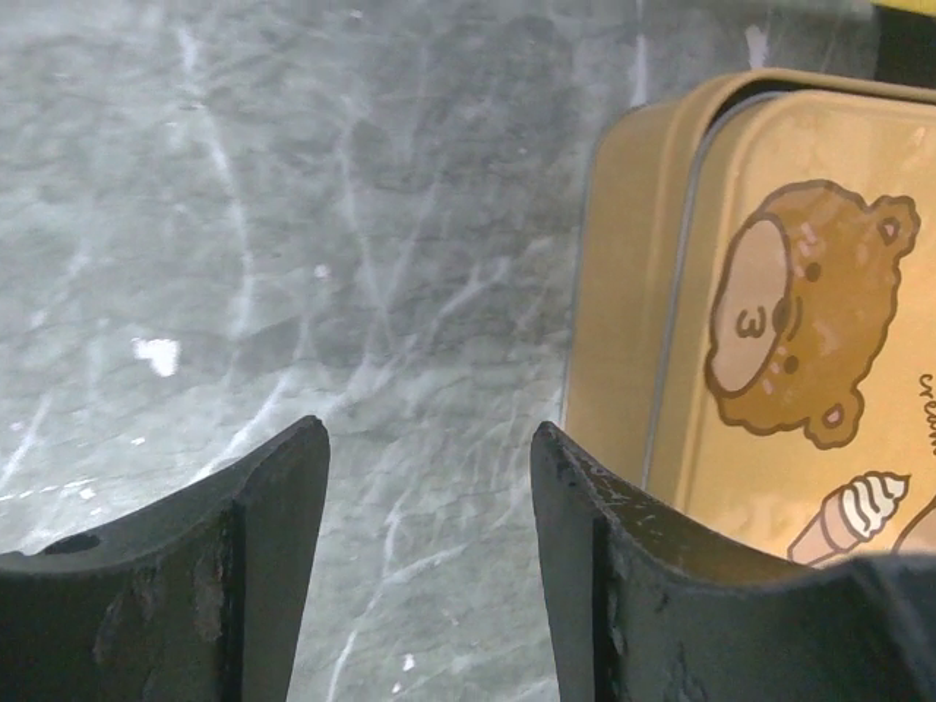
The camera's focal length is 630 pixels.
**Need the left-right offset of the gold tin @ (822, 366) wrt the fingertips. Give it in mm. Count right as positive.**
94

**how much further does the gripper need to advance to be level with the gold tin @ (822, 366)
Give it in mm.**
12

